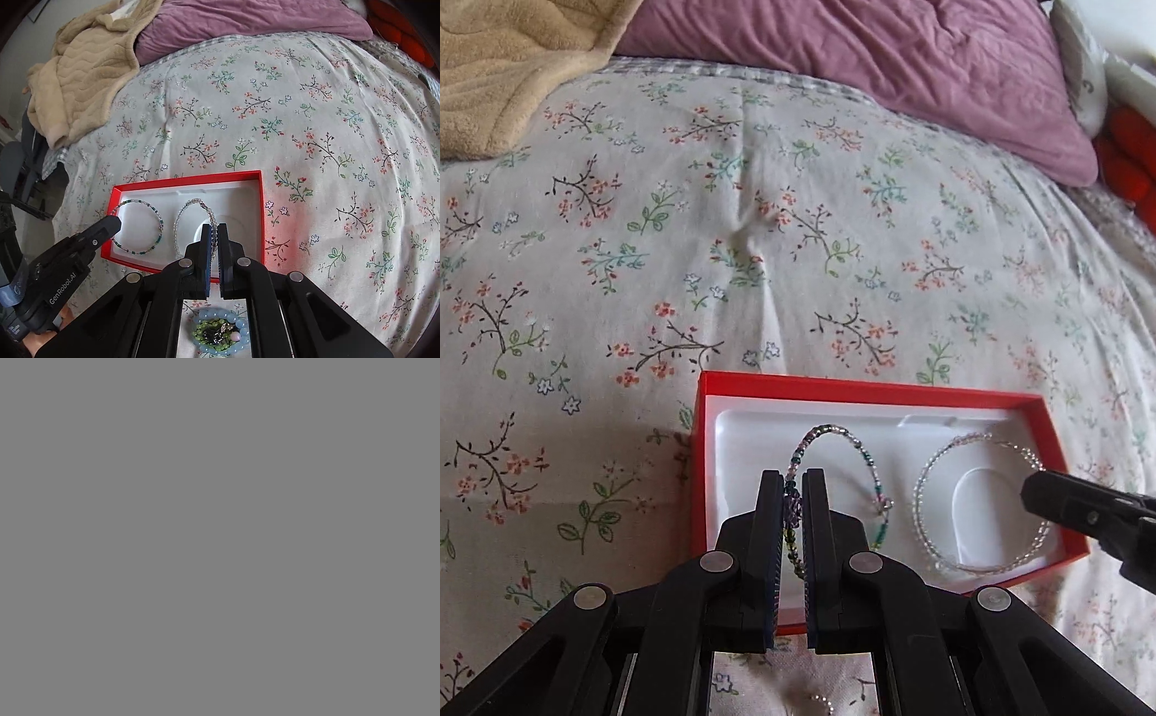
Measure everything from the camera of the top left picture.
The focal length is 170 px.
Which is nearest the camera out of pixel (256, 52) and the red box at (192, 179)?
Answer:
red box at (192, 179)
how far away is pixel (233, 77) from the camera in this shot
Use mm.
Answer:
243
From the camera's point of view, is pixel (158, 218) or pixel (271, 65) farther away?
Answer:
pixel (271, 65)
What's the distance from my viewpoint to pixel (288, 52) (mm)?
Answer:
221
